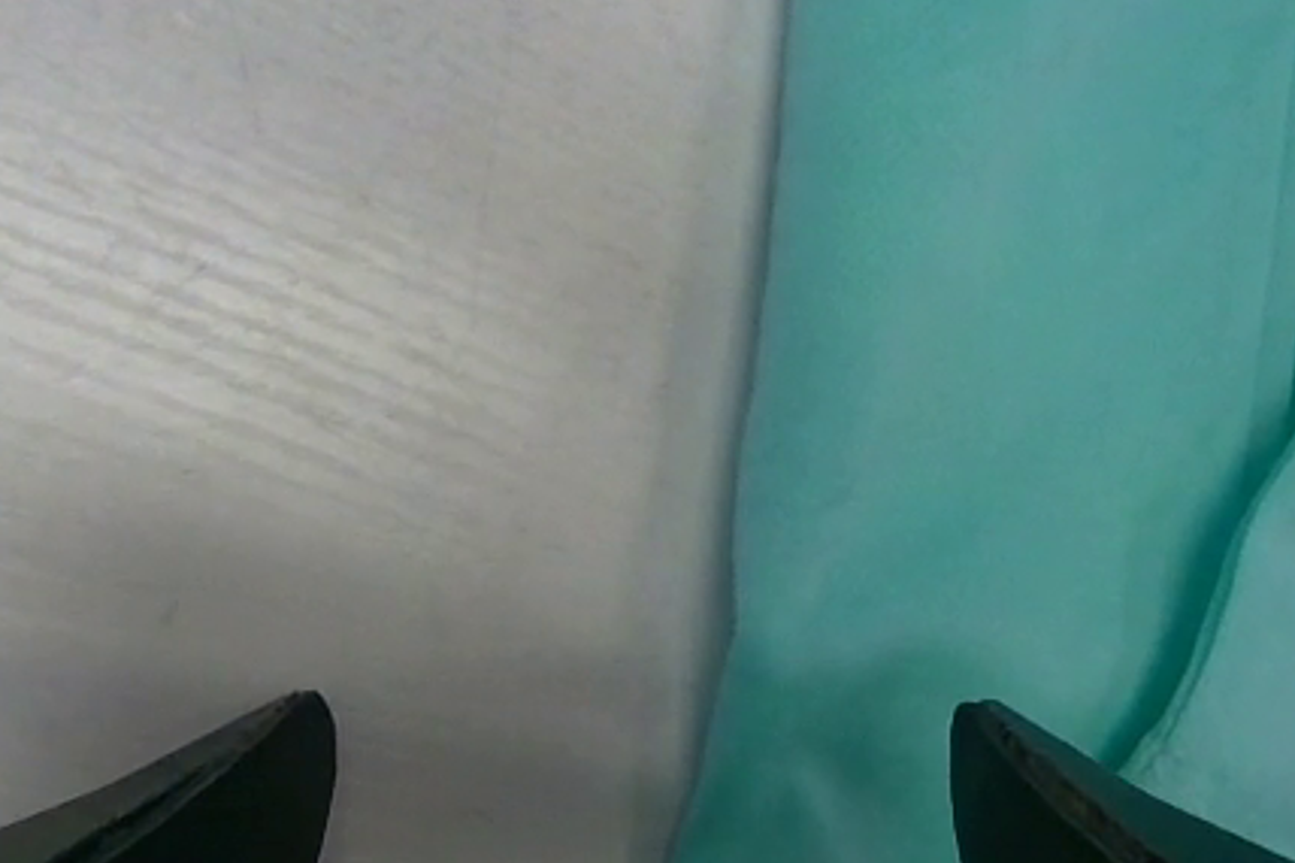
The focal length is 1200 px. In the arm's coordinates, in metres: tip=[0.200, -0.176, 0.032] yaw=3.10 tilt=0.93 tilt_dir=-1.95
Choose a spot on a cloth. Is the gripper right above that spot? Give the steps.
Cloth: pixel (1202, 413)
Going straight down, the gripper lands at: (593, 699)
Offset right in the image ≈ 0.103 m
Offset up in the image ≈ 0.043 m
Image right, in the arm's axes = (cos(yaw), sin(yaw)) = (cos(3.10), sin(3.10)) = (-0.999, 0.042)
Image up, in the arm's axes = (-sin(yaw), cos(yaw)) = (-0.042, -0.999)
Move = offset right * image right + offset up * image up = 0.103 * (-0.999, 0.042) + 0.043 * (-0.042, -0.999) = (-0.105, -0.039) m
Goal = tip + move = (0.200, -0.176) + (-0.105, -0.039) = (0.095, -0.215) m
Distance to move = sqrt((-0.105)^2 + (-0.039)^2) = 0.112 m
Lined up (within 0.02 m)? 0.112 >= 0.02, so no
